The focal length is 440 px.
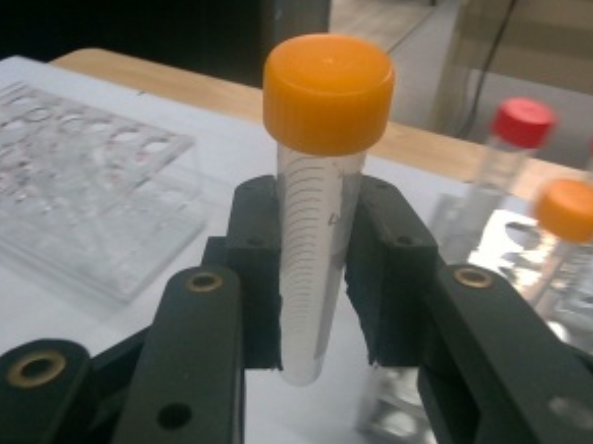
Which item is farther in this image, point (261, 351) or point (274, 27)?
point (274, 27)

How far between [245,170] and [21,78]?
0.311m

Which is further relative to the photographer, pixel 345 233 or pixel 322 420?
pixel 322 420

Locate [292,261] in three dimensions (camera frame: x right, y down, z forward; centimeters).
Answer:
(-0.1, 0.8, 8.6)

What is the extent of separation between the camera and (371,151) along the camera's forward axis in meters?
0.428

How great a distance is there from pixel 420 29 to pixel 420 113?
1.079 metres

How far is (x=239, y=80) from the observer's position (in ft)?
5.089

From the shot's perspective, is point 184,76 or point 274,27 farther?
point 274,27

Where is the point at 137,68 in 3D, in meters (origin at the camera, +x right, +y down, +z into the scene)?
(-0.202, -0.196, 0.553)

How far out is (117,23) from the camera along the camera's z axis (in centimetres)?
142.4

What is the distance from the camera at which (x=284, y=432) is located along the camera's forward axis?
0.685 ft

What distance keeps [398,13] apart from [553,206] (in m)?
3.153

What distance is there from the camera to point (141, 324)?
25.0cm

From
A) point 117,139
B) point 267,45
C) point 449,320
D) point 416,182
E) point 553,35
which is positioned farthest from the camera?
point 267,45

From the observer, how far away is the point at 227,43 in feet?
4.765

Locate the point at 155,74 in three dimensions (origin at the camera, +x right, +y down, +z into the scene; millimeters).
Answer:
(-175, -183, 541)

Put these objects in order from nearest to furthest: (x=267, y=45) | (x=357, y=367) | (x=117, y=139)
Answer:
1. (x=357, y=367)
2. (x=117, y=139)
3. (x=267, y=45)

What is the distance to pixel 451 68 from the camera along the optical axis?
1457 millimetres

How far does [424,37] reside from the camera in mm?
2590

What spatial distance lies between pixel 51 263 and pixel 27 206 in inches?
1.55

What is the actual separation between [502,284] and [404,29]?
2919mm

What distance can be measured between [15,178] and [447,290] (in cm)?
24.6

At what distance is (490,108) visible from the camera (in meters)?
1.902
